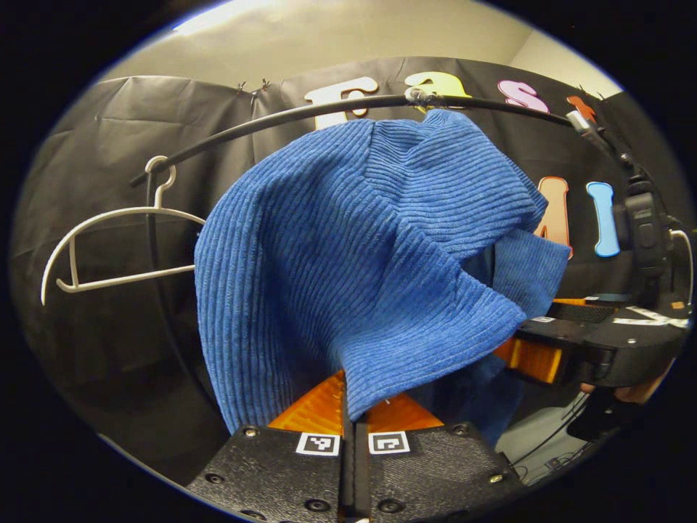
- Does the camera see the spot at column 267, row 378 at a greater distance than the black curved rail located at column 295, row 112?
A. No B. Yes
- A
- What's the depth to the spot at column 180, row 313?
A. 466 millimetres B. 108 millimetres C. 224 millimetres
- A
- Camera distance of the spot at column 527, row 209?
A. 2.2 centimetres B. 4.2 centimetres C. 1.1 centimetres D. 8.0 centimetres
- D
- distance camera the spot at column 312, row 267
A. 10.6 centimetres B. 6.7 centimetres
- A
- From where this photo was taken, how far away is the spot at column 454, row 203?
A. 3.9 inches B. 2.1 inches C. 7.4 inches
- A
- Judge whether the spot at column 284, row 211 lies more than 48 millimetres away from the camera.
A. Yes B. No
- A
